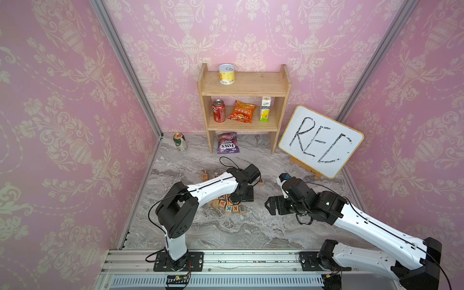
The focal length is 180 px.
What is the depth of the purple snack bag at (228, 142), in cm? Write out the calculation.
Physical size ≈ 12.3 cm
Edge pixels: (218, 143), (237, 142)
Apparent size = sqrt((237 - 218)^2 + (143 - 142)^2) = 19 px
Depth = focal length * physical size / apparent size = 180 * 12.3 / 19 = 116.5 cm
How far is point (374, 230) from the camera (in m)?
0.443
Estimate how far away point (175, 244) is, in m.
0.570
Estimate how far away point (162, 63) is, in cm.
90.3
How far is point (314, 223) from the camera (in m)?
0.855
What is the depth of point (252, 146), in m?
1.168
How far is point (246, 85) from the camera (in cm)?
83.1
